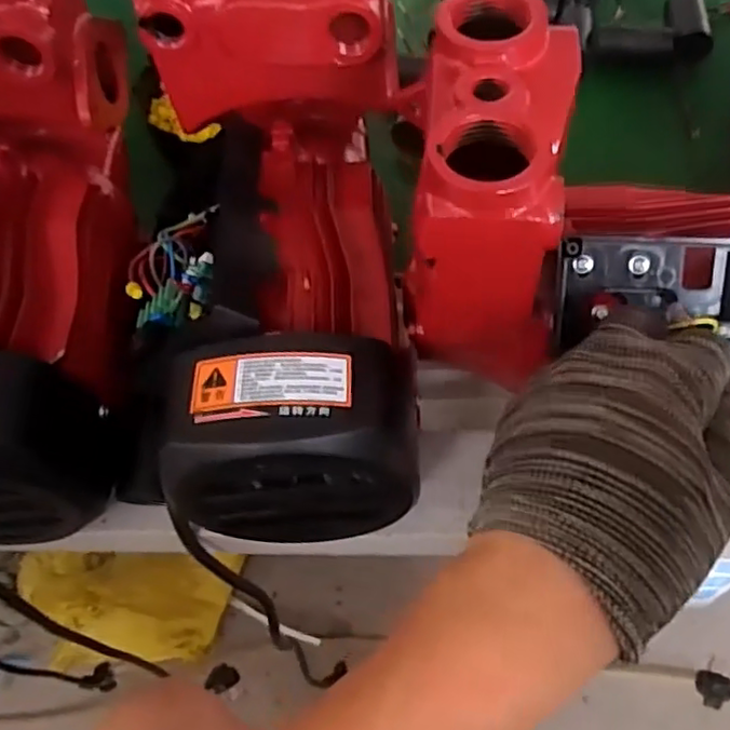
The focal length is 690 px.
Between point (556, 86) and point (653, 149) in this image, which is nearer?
point (556, 86)

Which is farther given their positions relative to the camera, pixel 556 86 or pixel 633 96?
pixel 633 96

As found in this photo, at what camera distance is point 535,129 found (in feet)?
0.742

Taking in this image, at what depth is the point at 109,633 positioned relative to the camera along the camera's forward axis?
3.283 ft

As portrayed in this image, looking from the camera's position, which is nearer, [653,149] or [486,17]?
[486,17]

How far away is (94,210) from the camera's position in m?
0.374

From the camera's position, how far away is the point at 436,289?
26.4 cm

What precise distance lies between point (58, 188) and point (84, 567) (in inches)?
31.44

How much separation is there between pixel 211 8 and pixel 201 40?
1.5cm

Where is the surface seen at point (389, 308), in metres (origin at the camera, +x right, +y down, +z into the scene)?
(0.012, -0.028, 0.333)

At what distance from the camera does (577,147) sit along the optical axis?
19.58 inches

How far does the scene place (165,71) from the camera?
0.328 meters

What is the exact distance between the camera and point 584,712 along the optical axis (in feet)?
3.116

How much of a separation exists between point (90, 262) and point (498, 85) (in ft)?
0.751

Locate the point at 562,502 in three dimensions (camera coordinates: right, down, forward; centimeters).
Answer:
(6.4, 4.5, 22.3)

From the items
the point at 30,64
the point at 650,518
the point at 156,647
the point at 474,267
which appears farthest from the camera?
the point at 156,647

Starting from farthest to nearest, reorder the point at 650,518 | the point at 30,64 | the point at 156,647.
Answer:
the point at 156,647 > the point at 30,64 > the point at 650,518

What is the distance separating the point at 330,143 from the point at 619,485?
0.800ft

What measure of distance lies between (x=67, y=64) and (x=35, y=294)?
11.2cm

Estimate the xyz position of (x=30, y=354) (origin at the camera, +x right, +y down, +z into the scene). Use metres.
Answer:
(-0.153, -0.005, 0.320)

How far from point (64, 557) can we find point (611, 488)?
1000 mm

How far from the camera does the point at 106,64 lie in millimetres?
365

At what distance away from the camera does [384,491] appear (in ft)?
1.038
